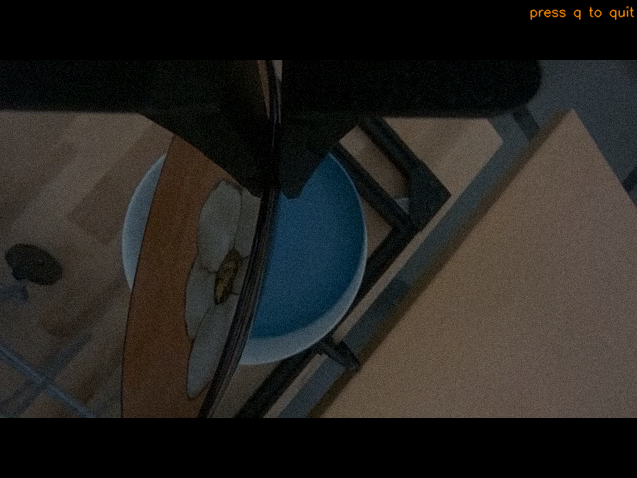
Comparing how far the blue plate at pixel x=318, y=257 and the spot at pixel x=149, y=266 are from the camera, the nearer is the spot at pixel x=149, y=266.
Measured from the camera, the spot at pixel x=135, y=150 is 31cm away.
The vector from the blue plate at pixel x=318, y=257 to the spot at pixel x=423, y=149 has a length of 20cm.
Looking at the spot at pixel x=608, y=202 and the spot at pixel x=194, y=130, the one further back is the spot at pixel x=608, y=202.
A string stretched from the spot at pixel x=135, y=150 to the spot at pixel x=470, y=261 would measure 43cm.
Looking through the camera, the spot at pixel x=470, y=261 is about 45cm away.
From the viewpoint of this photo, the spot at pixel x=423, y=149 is 40cm away.
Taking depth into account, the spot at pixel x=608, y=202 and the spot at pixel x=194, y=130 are 66cm apart.
